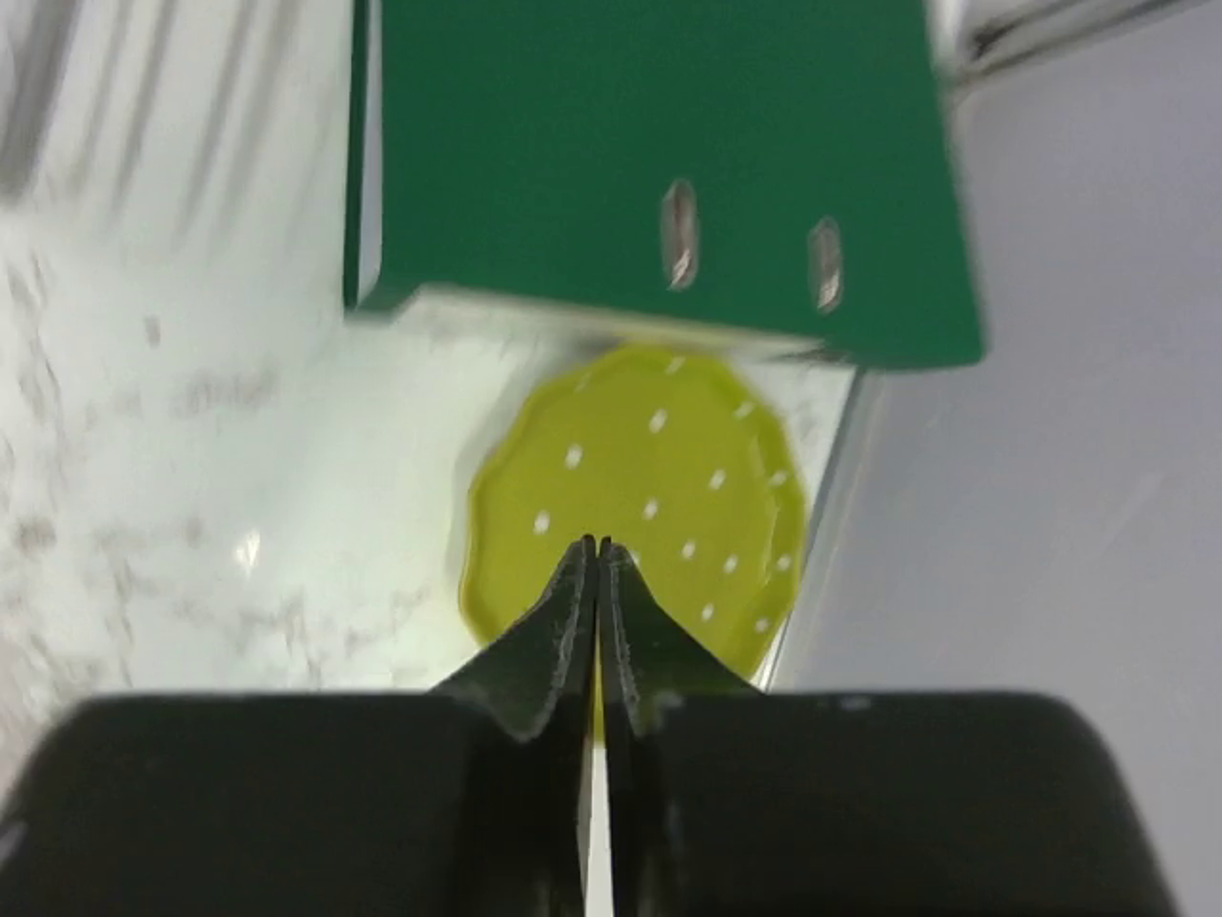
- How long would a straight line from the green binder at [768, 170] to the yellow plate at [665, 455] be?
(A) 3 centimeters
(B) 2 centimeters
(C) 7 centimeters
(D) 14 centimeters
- D
